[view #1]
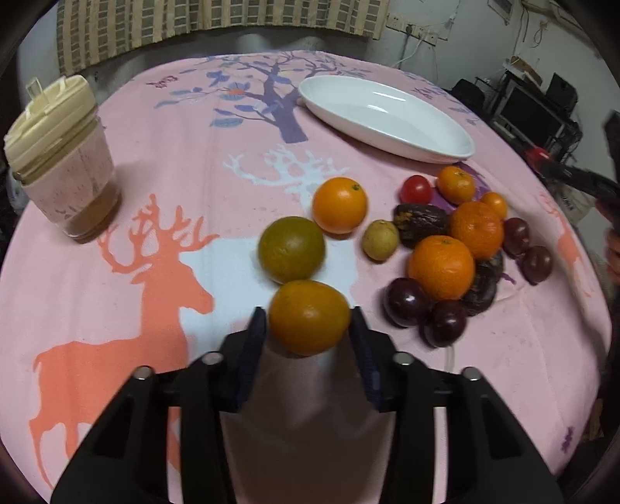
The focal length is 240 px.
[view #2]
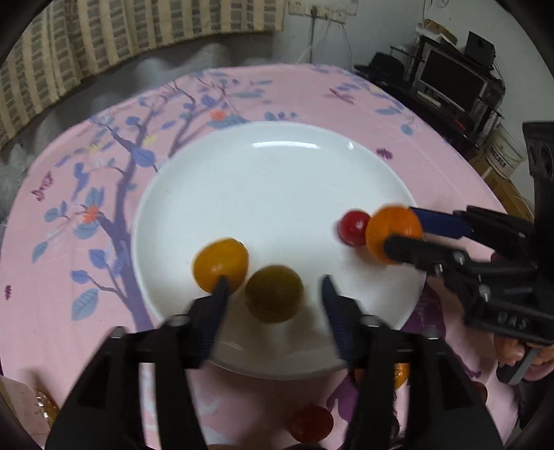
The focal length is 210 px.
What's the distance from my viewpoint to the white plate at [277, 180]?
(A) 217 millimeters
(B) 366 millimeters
A
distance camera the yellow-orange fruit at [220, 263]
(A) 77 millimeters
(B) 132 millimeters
B
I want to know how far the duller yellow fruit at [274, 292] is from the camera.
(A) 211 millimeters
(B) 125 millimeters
B
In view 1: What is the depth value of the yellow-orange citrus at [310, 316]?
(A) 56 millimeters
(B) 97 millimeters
B
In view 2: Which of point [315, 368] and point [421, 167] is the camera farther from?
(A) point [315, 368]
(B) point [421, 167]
B
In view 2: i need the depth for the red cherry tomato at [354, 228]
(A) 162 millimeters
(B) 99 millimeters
A
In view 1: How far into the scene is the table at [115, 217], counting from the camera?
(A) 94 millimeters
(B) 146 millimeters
B
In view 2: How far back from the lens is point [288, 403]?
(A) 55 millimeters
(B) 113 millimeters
B
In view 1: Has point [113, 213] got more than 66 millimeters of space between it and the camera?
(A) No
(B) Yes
B
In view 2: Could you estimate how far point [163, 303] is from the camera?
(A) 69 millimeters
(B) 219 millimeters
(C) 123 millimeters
C
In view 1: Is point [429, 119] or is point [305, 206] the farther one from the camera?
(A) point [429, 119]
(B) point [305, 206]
A
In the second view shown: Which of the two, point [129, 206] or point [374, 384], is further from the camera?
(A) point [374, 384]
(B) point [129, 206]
B
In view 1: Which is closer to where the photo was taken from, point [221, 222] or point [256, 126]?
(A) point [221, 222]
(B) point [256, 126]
A
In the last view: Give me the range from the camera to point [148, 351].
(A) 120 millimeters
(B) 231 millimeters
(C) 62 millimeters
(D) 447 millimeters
C
